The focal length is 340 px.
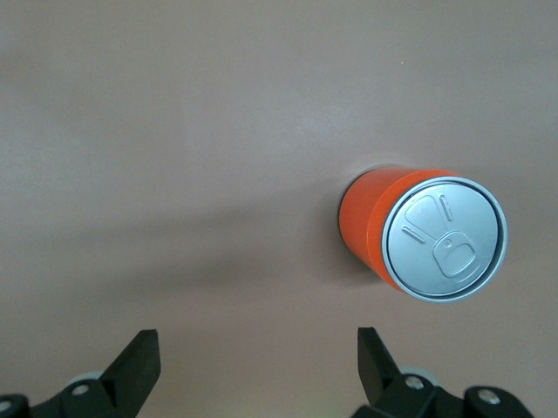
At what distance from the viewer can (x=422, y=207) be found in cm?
42.4

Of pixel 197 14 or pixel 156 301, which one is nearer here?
pixel 197 14

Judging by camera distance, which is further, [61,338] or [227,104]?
[61,338]

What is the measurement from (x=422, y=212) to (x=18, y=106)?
662 mm

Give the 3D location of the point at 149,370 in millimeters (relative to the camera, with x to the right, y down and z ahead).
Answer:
(-54, 66, 138)

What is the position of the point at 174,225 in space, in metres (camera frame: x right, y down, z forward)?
(-0.193, 0.028, 0.612)

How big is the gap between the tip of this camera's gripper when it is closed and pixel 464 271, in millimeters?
376

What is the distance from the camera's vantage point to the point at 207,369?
65.8 centimetres

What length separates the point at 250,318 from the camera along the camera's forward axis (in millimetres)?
647

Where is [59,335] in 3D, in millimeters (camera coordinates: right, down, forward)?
(-419, 237, 632)

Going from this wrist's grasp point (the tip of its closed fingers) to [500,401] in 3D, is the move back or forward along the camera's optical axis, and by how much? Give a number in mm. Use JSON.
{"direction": "back", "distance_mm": 65}

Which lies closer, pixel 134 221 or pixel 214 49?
pixel 214 49

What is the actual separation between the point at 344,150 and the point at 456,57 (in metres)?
0.256

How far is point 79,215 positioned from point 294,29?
1.634 ft

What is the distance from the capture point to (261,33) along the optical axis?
56.8cm

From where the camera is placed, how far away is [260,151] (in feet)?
1.965

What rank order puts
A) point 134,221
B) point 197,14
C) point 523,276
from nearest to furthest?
1. point 197,14
2. point 134,221
3. point 523,276

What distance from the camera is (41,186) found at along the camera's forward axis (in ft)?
1.927

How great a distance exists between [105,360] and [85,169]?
365 mm

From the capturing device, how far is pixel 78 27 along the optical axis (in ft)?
1.808

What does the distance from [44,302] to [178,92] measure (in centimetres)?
45.9

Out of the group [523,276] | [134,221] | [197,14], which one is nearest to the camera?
[197,14]

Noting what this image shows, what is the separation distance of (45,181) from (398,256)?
1.952ft

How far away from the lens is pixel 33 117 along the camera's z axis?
56.9cm

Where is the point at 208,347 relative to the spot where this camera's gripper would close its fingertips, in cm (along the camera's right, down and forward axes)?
(-12.9, 20.5, 48.7)

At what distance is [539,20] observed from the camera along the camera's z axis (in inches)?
23.21

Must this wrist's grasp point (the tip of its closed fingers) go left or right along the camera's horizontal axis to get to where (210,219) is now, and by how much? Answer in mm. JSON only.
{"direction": "left", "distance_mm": 117}
